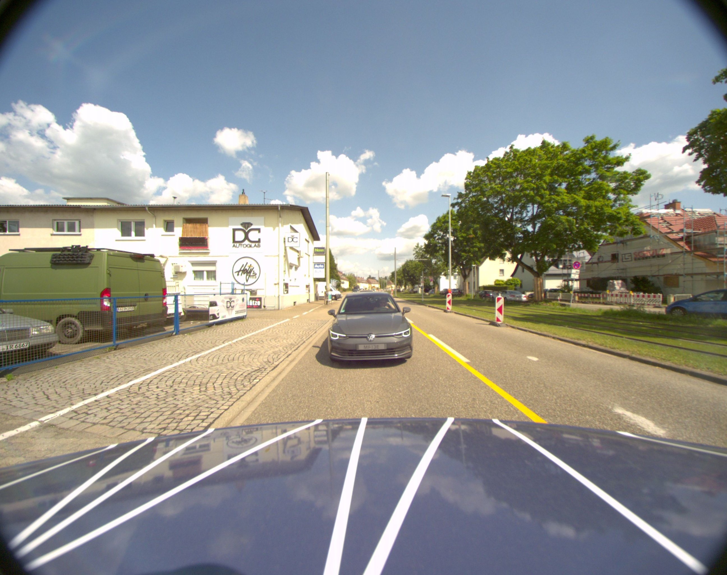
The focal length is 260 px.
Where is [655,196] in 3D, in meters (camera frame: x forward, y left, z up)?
(25.11, -28.63, 9.19)

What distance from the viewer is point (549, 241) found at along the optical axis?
19.8 meters

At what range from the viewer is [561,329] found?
10.3m

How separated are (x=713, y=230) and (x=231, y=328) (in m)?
38.6

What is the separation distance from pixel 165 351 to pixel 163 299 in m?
2.73

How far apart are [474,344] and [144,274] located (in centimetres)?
1020

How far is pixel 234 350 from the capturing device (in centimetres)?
680

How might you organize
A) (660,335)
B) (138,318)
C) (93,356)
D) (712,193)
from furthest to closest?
(712,193), (660,335), (138,318), (93,356)

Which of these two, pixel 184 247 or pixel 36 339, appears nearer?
pixel 36 339

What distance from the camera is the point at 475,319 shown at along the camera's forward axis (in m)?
13.1

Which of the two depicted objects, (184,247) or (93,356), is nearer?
(93,356)

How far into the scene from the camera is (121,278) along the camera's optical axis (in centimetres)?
720

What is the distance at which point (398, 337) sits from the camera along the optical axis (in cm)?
486

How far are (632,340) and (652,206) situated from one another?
28194 millimetres

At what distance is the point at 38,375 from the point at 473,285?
6698 centimetres

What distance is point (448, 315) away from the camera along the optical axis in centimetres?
1564

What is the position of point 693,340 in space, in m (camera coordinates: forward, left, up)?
(8.05, -10.35, -1.58)

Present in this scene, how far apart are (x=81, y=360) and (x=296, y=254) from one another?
16.8 m

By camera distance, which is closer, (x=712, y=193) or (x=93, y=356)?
(x=93, y=356)

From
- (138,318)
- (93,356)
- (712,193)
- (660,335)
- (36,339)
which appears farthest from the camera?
(712,193)

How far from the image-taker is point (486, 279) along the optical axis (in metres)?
59.7

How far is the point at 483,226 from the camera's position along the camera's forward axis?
2324 cm

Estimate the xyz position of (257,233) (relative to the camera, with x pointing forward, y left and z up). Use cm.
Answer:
(1782, 748, 398)
